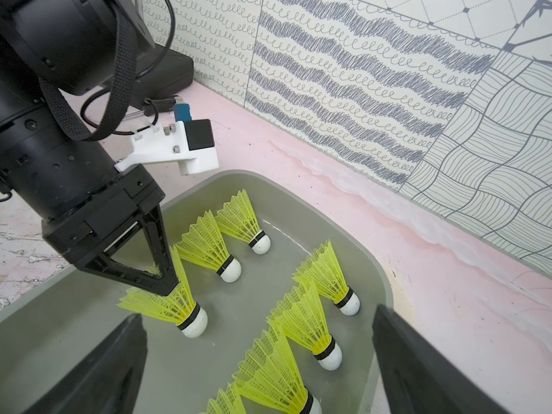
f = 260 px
the shallow grey plastic storage box seen at (9, 361) ahead of fingertips along the approach axis: 5.9 centimetres
left or right from the jaws to the shallow grey plastic storage box seen at (9, 361): Left
the shallow grey plastic storage box seen at (9, 361) vertical offset from gripper line, tool frame: Down: 12.6 centimetres
